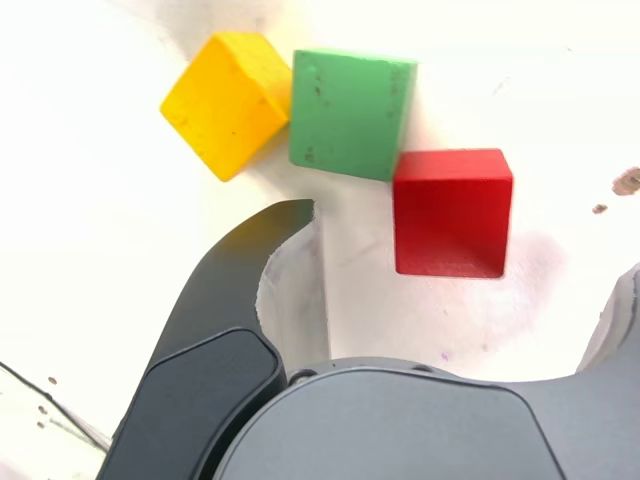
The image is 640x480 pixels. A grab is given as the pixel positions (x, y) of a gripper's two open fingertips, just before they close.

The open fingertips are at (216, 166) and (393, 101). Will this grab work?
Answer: No

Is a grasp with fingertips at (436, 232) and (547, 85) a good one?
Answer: No

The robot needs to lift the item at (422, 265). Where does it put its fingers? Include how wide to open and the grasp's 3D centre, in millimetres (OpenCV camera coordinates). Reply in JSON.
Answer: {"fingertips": [[336, 181], [409, 20]], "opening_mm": 69, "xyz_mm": [21, -54, 160]}

